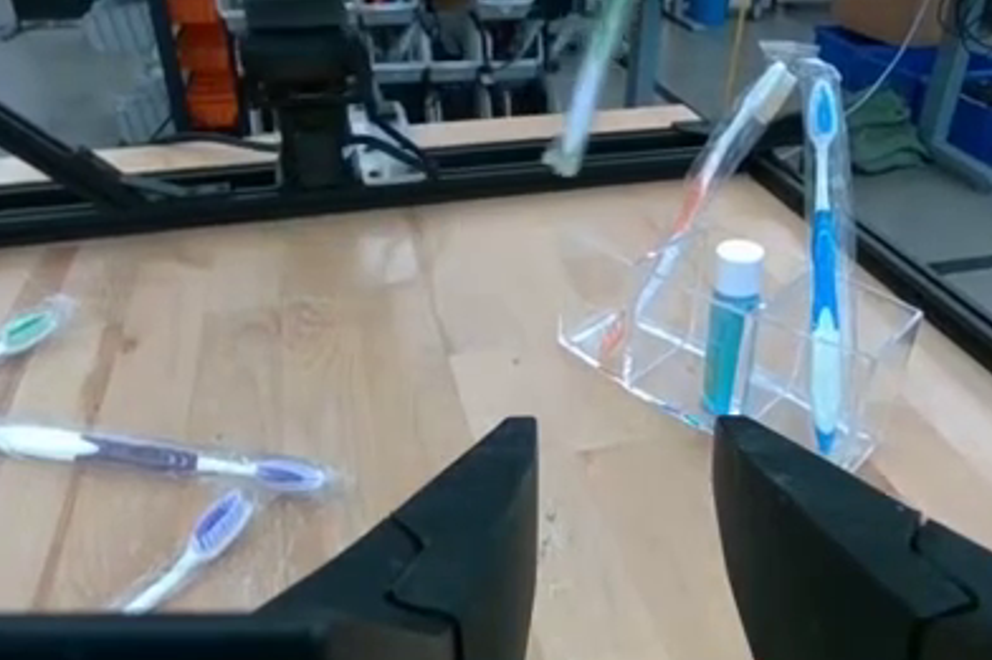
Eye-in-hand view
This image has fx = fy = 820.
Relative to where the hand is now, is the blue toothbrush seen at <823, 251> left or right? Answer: right
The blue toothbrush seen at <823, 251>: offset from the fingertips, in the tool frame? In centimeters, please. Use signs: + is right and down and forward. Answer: (12.6, 6.0, 29.2)
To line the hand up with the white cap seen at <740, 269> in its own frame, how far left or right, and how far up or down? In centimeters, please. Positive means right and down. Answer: (8.0, 6.2)
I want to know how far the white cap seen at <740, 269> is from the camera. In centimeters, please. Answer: 38.2
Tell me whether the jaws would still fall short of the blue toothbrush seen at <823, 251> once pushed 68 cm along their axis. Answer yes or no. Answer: No.
